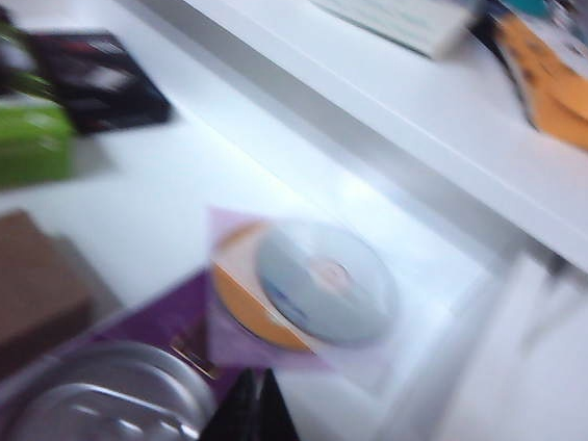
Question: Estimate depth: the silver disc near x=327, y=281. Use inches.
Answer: 14.3

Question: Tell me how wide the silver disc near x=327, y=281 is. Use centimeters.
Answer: 11.4

